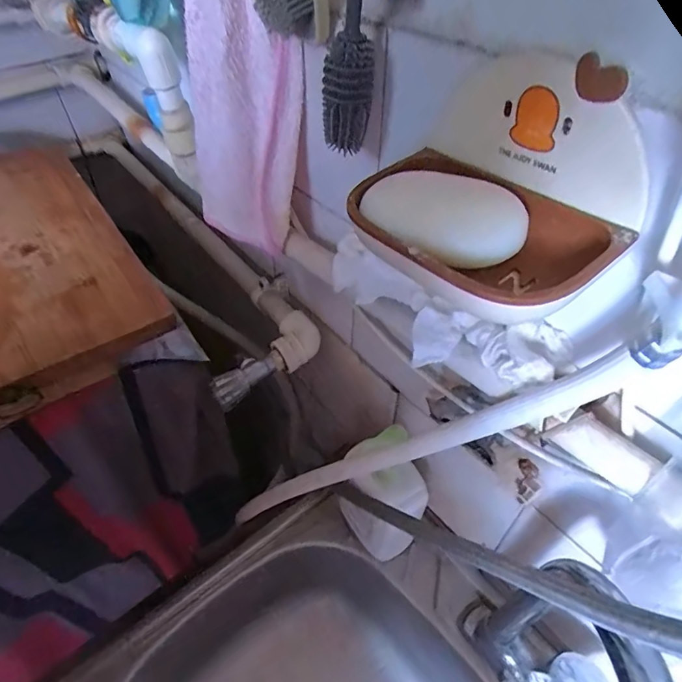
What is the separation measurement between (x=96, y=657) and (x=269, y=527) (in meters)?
0.19

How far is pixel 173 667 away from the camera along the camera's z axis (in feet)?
1.65

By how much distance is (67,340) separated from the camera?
1.177 ft

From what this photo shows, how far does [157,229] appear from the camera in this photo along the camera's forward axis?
0.70m

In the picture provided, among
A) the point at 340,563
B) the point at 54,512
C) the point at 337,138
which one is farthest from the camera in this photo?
the point at 340,563

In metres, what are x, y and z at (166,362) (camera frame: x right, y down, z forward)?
(-0.165, 0.021, 0.435)

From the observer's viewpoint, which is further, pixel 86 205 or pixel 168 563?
pixel 168 563

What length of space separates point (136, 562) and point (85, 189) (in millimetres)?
455

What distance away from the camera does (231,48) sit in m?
0.35

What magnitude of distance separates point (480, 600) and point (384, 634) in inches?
6.55

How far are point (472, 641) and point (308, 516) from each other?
20.5 cm

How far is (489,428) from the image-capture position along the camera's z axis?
0.30 m

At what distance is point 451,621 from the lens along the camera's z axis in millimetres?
461

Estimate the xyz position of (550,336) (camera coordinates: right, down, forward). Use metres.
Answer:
(0.131, -0.003, 0.288)

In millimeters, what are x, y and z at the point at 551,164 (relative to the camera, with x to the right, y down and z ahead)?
(107, -90, 235)

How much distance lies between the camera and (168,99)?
505mm

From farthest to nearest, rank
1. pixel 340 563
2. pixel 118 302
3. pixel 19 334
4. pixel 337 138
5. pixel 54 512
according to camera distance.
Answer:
pixel 340 563
pixel 54 512
pixel 118 302
pixel 19 334
pixel 337 138

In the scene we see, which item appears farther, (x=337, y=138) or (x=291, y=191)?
(x=291, y=191)

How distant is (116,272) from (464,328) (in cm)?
31.2

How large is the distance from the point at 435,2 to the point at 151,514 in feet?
1.89

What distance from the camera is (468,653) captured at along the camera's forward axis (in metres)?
0.44

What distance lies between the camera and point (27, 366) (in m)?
0.33

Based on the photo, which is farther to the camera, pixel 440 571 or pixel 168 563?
pixel 168 563
